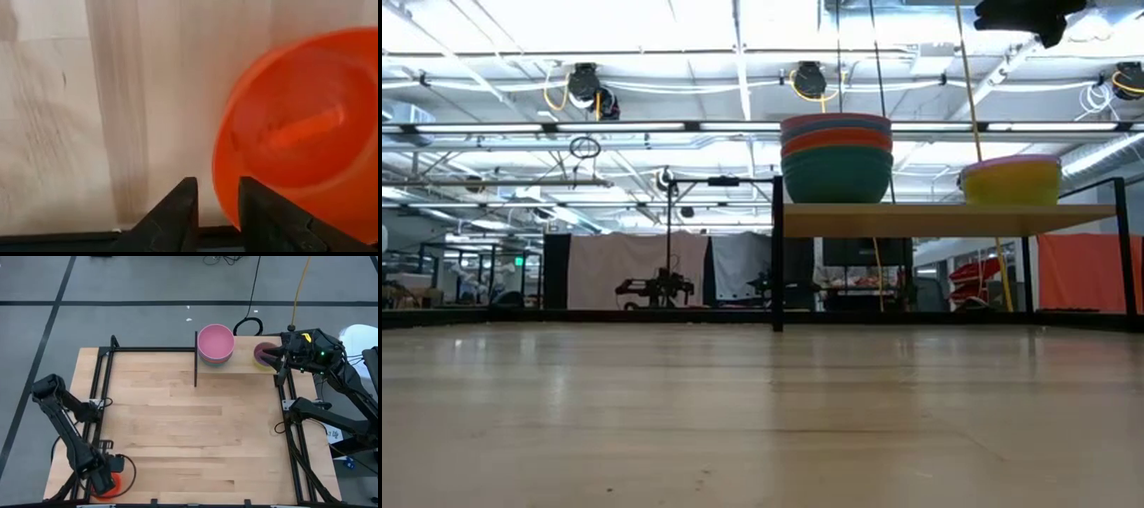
the red-orange bowl at (346, 130) L-R distance from jaws	Right: 8.7cm.
distance camera to the red-orange bowl at (346, 130)	19.8cm.
